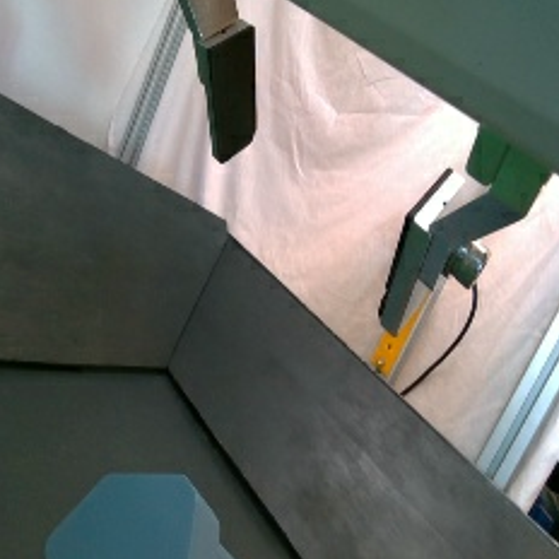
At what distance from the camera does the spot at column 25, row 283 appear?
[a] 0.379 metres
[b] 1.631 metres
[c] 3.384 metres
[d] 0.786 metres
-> [a] 0.379 metres
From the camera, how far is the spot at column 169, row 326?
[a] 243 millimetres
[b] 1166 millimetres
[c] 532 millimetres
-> [c] 532 millimetres
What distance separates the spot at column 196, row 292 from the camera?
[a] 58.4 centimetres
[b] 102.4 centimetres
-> [a] 58.4 centimetres
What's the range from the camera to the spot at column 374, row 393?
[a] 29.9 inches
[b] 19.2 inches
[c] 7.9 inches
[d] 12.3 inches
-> [b] 19.2 inches
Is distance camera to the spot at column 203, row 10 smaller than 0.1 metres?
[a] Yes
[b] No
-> [b] No
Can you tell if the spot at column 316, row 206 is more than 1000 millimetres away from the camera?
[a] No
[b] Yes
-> [a] No
